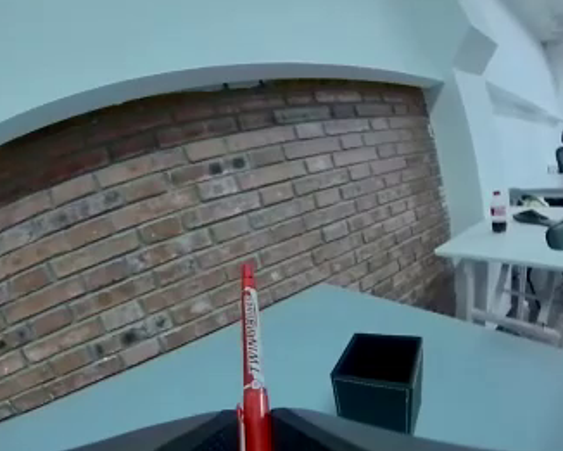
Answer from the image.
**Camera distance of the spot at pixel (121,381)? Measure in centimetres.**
49.3 centimetres from the camera.

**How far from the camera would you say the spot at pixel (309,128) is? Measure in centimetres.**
About 86.2 centimetres.

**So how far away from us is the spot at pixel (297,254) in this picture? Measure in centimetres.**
Roughly 81.7 centimetres.

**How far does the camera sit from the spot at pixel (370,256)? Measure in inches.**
Depth: 38.5 inches.

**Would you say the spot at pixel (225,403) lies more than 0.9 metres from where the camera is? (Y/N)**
N

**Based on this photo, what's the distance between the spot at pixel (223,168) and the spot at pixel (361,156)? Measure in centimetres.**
My estimate is 52.7 centimetres.

